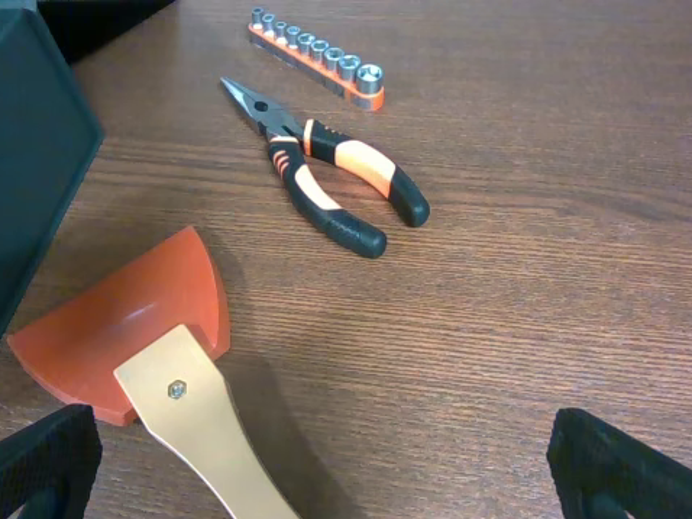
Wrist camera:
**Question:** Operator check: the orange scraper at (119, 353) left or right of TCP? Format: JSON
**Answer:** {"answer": "left"}

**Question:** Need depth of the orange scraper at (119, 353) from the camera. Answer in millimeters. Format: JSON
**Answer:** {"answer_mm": 201}

